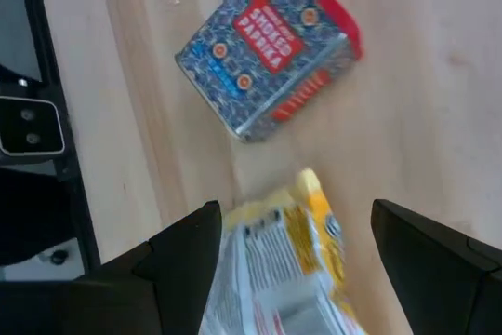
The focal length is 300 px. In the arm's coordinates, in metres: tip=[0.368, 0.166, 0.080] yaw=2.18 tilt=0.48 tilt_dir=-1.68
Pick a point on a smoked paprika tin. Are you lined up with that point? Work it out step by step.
Smoked paprika tin: at (271, 47)
Going straight down, the gripper lands at: (341, 188)
Gap right in the image ~ -0.028 m
Gap up in the image ~ 0.074 m
Image right, in the arm's axes = (cos(yaw), sin(yaw)) = (cos(2.18), sin(2.18)) = (-0.572, 0.820)
Image up, in the arm's axes = (-sin(yaw), cos(yaw)) = (-0.820, -0.572)
Move = gap right * image right + gap up * image up = -0.028 * (-0.572, 0.820) + 0.074 * (-0.820, -0.572) = (-0.045, -0.065) m
Target = tip + move = (0.368, 0.166) + (-0.045, -0.065) = (0.323, 0.101) m
Distance to move = sqrt((-0.045)**2 + (-0.065)**2) = 0.079 m
Lined up (within 0.02 m)? 0.079 >= 0.02, so no
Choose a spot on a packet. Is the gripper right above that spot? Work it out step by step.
Packet: at (275, 294)
Going straight down, the gripper lands at: (341, 188)
Gap right in the image ~ -0.024 m
Gap up in the image ~ -0.048 m
Image right, in the arm's axes = (cos(yaw), sin(yaw)) = (cos(2.18), sin(2.18)) = (-0.572, 0.820)
Image up, in the arm's axes = (-sin(yaw), cos(yaw)) = (-0.820, -0.572)
Move = gap right * image right + gap up * image up = -0.024 * (-0.572, 0.820) + (-0.048) * (-0.820, -0.572) = (0.053, 0.008) m
Target = tip + move = (0.368, 0.166) + (0.053, 0.008) = (0.421, 0.174) m
Distance to move = sqrt(0.053**2 + 0.008**2) = 0.054 m
Lined up (within 0.02 m)? 0.054 >= 0.02, so no
